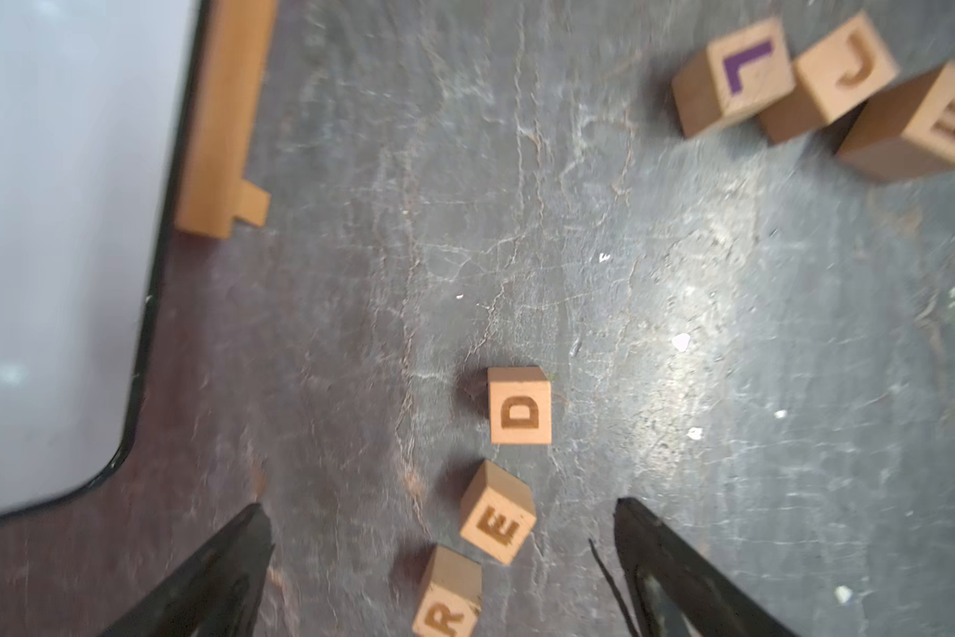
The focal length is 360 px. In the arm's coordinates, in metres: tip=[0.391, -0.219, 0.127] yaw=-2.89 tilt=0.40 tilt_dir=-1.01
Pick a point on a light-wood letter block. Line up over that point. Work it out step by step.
Light-wood letter block: at (737, 76)
Where the gripper would land: (467, 390)
Error right in the image ≈ 0.118 m
Error up in the image ≈ 0.141 m
Image right, in the arm's axes = (cos(yaw), sin(yaw)) = (cos(-2.89), sin(-2.89)) = (-0.969, -0.249)
Image up, in the arm's axes = (-sin(yaw), cos(yaw)) = (0.249, -0.969)
Move = error right * image right + error up * image up = 0.118 * (-0.969, -0.249) + 0.141 * (0.249, -0.969) = (-0.079, -0.166) m
Target = tip + move = (0.391, -0.219) + (-0.079, -0.166) = (0.312, -0.385) m
Length of the move = sqrt((-0.079)^2 + (-0.166)^2) = 0.184 m
Lined up to begin with (within 0.02 m)? 0.184 >= 0.02, so no
